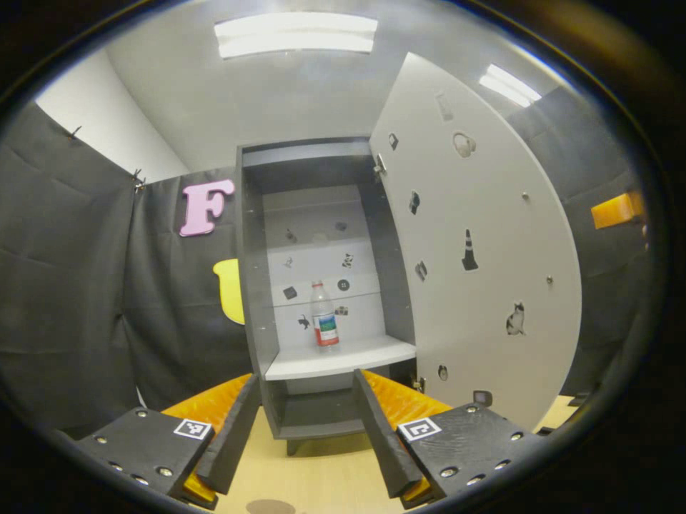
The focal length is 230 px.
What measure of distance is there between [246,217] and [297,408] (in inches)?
26.21

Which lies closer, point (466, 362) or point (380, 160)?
point (466, 362)

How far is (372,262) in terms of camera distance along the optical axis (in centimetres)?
82.1

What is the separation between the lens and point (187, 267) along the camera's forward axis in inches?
33.51

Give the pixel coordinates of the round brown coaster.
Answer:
[271,507]

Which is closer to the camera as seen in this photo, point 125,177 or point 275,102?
point 125,177

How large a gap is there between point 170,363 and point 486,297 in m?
1.174

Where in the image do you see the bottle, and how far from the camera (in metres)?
(323, 315), 0.591 metres

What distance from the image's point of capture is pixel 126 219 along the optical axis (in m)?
0.788

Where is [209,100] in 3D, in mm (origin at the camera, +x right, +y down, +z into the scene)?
(-1142, -1691, 1325)

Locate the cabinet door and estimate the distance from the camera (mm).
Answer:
(479, 243), 284 mm

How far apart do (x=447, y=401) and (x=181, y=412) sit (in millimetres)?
462

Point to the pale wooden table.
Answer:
(315, 479)

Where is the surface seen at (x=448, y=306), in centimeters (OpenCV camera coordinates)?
(19.4, 9.9, 37.0)

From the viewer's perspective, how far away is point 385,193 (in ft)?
2.003

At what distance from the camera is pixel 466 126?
0.237 meters

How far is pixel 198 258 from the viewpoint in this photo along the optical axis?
2.884 feet

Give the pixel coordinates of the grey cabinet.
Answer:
(258, 300)

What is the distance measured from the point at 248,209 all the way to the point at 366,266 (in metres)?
0.467

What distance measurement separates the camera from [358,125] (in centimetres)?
214.9

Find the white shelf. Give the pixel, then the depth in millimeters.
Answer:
[337, 357], 559 millimeters

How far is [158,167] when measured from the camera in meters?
1.528

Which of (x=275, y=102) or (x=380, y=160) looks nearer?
(x=380, y=160)
